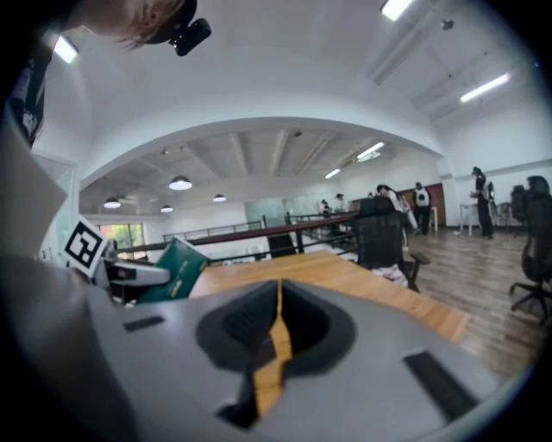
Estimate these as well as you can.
depth of the point at (386,161):
3.95 m
estimated depth of the point at (381,175):
4.18 m
closer one (the point at (299,249), the point at (247,245)):
the point at (299,249)
distance camera to the point at (366,108):
1.41 m
the point at (242,250)/the point at (268,107) farther from lens:
the point at (242,250)
distance between the point at (386,161) and the point at (299,249):
5.37 m
the point at (366,108)–the point at (381,175) distance:
3.83 m
